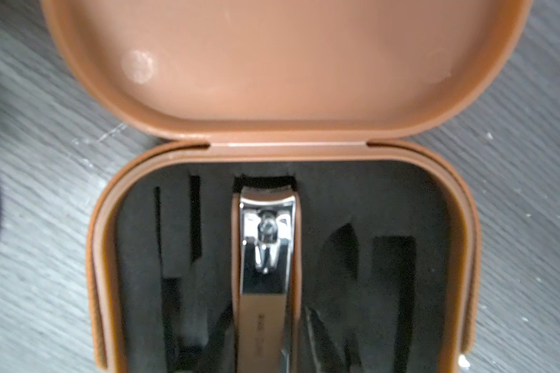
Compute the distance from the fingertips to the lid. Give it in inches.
About 3.3 in from the lid.
